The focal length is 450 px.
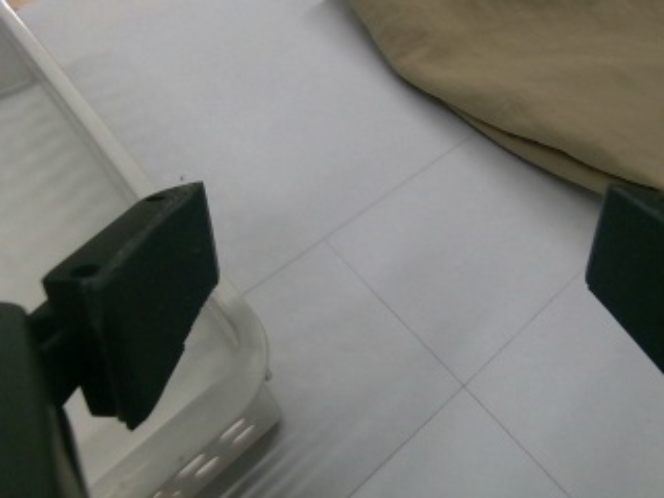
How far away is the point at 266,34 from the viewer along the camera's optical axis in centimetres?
30.7

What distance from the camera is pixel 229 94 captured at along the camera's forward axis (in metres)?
0.276

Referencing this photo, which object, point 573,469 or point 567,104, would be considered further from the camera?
point 567,104

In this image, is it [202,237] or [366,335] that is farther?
[366,335]

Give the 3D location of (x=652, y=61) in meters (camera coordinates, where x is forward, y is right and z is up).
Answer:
(0.209, 0.160, 0.094)

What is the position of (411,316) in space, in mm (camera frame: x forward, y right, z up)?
(193, 35, -29)

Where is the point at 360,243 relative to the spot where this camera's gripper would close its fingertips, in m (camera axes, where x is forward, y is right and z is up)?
(0.107, -0.001, -0.002)

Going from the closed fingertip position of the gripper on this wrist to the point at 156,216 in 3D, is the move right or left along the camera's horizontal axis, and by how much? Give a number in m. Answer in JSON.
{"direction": "left", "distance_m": 0.045}

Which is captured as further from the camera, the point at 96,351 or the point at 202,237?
the point at 202,237

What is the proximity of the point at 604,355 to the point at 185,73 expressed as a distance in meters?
0.279

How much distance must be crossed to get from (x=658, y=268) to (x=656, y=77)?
18.4 centimetres

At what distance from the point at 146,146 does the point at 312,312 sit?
139mm

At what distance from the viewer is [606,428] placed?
16.2 cm

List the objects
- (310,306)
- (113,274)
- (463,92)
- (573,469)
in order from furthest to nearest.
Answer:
1. (463,92)
2. (310,306)
3. (573,469)
4. (113,274)

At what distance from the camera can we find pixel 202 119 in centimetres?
26.6

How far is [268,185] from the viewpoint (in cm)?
23.7

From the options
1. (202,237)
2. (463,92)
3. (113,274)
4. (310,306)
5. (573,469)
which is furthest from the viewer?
(463,92)

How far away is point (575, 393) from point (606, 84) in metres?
0.147

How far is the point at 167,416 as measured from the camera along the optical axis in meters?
0.180

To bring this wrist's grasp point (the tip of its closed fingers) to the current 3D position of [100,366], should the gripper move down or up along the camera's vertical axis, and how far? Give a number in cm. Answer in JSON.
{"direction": "down", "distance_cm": 2.2}

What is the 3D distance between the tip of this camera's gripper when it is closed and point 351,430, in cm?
9.8

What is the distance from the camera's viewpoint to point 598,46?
22.4 centimetres

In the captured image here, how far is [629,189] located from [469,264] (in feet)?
0.403

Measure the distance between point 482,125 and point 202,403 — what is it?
20.6cm

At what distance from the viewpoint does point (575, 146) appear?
19.7cm

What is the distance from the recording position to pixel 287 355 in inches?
7.40

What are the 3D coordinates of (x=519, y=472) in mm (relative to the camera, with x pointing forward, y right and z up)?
(158, 68, -82)
